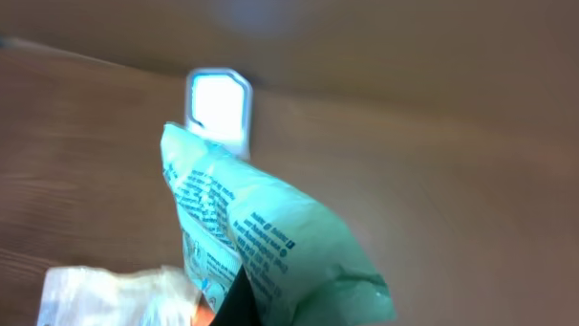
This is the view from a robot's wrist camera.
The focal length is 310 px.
From the viewpoint of this photo, point (460, 120) is 54 centimetres away.
From the viewpoint of this photo, point (354, 68) is 52 centimetres away.
From the viewpoint of this photo, point (251, 294) is 7 centimetres away.
From the viewpoint of this photo, point (100, 256) is 47 centimetres away.
From the viewpoint of this photo, point (564, 236) is 45 centimetres away.
From the viewpoint of this photo, point (364, 150) is 53 centimetres away.
